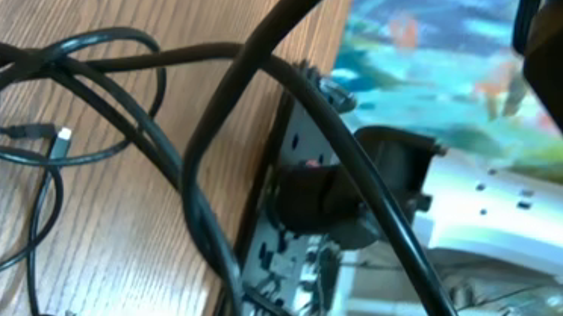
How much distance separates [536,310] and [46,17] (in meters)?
1.397

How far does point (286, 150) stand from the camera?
47.0 cm

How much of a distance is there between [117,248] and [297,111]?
0.215 m

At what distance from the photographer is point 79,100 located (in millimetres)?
361

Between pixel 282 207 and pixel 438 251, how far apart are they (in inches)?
5.51

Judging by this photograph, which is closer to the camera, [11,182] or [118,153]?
[11,182]

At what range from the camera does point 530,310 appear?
1.359 m

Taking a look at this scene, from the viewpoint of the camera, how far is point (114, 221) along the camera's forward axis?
1.215 feet

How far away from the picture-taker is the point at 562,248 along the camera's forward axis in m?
0.320

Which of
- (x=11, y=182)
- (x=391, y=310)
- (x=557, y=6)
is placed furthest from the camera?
(x=391, y=310)

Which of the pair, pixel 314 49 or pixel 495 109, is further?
pixel 495 109

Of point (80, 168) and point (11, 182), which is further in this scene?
point (80, 168)

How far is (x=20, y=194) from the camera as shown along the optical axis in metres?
0.326

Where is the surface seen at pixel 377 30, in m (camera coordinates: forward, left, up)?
(1.088, -0.211, 0.279)

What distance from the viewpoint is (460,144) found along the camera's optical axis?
1429mm

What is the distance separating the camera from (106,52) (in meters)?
0.380

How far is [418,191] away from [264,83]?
0.682 ft

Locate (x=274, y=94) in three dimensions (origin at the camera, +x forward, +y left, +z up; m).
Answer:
(0.506, 0.007, 0.065)

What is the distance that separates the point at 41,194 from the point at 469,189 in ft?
0.972

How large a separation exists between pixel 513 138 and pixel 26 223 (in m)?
1.281

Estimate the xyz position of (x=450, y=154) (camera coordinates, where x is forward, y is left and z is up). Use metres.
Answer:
(0.368, -0.126, 0.002)

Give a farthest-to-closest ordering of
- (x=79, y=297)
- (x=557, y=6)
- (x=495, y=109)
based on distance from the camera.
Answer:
(x=495, y=109) → (x=79, y=297) → (x=557, y=6)

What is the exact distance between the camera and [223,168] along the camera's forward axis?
451 millimetres
